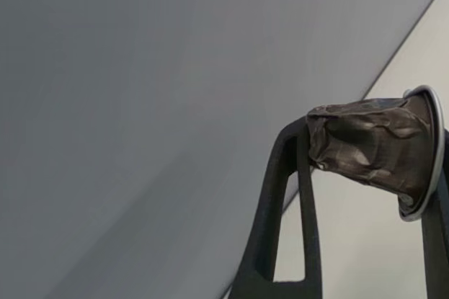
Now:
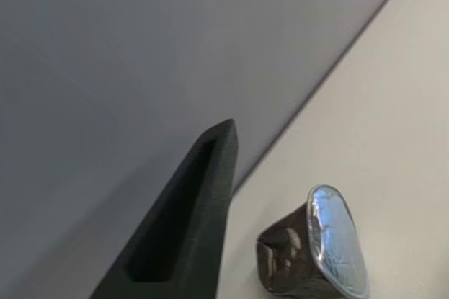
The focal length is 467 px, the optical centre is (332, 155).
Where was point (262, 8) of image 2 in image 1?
[272, 115]
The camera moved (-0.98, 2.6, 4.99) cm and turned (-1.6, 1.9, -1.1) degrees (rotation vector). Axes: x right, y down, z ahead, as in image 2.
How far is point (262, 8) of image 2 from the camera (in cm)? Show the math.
In image 1: (272, 115)
Lens distortion: small
Corrected for the turn = (272, 115) rotated by (1.6, -1.9, 1.1) degrees = (257, 100)
Parallax in y = 100 − 8 = 92 px
Pixels from centre = 100 − 155 = -55 px
Depth = (focal length × move down − pixels from centre × move ahead) ÷ parallax = (467 × 2.6 − (-55) × 4.99) ÷ 92 = (1214.2 − (-274.45)) ÷ 92 = 1488.65 ÷ 92 = 16.2 cm
